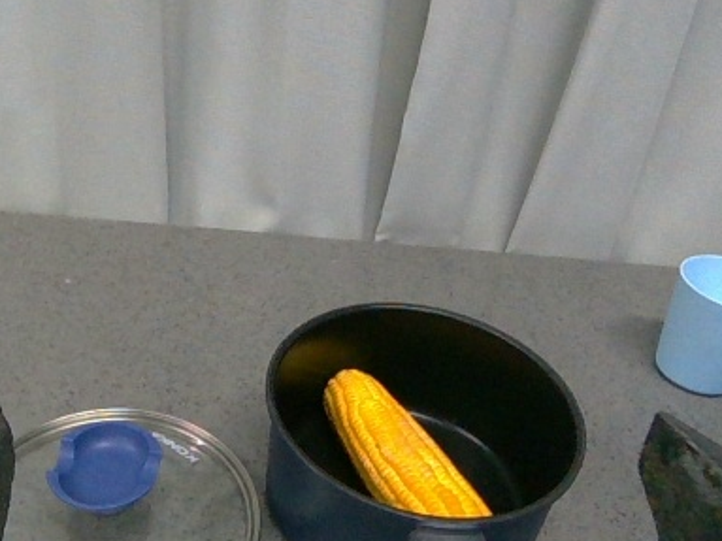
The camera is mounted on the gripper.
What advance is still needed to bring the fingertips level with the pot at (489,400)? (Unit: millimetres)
298 millimetres
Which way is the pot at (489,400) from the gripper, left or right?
right
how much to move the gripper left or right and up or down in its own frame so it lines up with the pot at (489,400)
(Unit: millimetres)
139 millimetres to the right, 225 millimetres down
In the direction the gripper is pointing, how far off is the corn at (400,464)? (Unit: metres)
0.218 metres
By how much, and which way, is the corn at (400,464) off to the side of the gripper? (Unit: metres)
0.068 metres to the right
